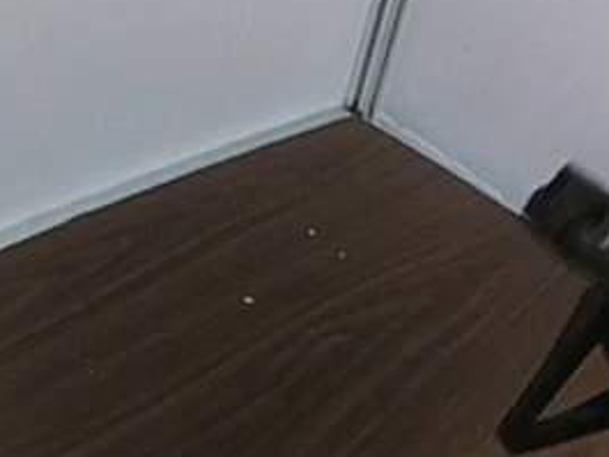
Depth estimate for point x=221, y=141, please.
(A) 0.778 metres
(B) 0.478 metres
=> (A) 0.778 metres
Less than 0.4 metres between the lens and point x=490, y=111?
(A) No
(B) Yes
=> (A) No
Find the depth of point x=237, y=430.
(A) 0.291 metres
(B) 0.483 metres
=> (B) 0.483 metres
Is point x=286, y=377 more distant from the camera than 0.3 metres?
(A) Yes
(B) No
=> (A) Yes
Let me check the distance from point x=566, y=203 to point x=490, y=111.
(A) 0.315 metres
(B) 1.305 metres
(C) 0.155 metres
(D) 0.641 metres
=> (D) 0.641 metres
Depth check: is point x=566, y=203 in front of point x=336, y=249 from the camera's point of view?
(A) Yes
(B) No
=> (A) Yes
